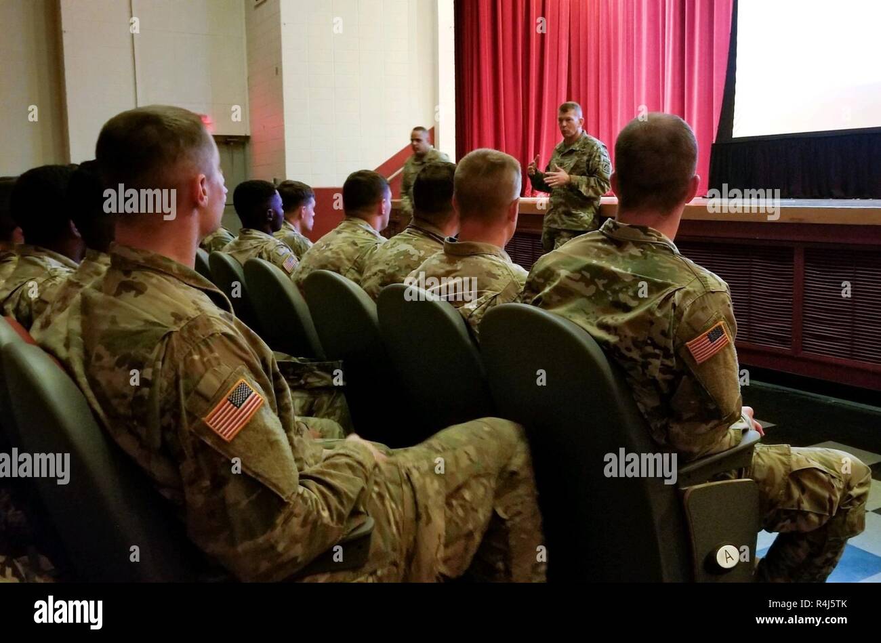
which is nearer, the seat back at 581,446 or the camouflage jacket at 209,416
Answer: the camouflage jacket
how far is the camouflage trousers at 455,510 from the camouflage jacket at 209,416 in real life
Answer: 1.8 feet
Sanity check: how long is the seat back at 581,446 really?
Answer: 2.0 feet
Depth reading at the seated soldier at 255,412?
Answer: 6.4 feet
